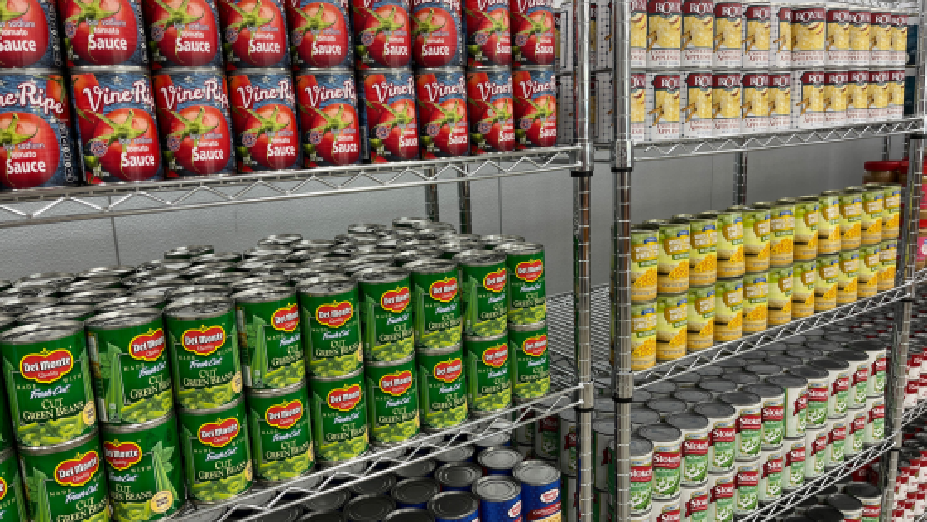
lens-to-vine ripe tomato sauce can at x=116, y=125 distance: 30.6 inches
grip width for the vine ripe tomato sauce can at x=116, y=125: 2.9 inches
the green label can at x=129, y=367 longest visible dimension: 4.4 inches
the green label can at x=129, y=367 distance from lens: 31.3 inches
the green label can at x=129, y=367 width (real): 2.9 inches
